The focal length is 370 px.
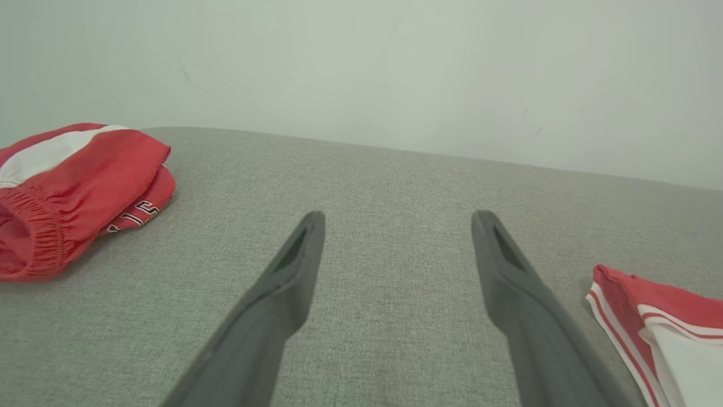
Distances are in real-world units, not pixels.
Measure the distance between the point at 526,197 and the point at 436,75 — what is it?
0.969ft

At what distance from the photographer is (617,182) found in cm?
44.0

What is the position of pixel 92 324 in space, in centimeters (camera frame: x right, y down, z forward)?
(-16.0, 7.2, 22.0)

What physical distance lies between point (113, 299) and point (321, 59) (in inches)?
18.10

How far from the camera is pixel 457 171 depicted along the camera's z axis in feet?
1.370

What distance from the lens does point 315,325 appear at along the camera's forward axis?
223mm

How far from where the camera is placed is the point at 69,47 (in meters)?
0.593

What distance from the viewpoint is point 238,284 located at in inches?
9.73

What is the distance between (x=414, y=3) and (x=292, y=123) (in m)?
0.273

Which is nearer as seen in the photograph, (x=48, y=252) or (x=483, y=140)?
(x=48, y=252)

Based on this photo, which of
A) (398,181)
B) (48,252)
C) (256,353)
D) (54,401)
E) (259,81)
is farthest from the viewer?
(259,81)

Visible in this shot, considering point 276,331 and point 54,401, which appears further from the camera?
point 54,401

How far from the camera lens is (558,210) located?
13.78 inches

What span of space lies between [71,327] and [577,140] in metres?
0.711

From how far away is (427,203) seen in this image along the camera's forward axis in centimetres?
34.1

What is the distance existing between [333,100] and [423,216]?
35.6cm

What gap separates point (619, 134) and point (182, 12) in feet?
2.455

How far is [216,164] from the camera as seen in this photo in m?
0.390

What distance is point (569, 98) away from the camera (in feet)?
1.906

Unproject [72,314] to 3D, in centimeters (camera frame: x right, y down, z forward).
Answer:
(-17.6, 6.8, 22.6)

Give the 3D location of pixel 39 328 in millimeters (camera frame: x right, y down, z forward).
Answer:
(-190, 74, 218)

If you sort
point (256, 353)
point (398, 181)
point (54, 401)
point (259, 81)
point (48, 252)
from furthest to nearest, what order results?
point (259, 81) → point (398, 181) → point (48, 252) → point (54, 401) → point (256, 353)

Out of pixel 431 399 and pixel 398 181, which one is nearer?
pixel 431 399
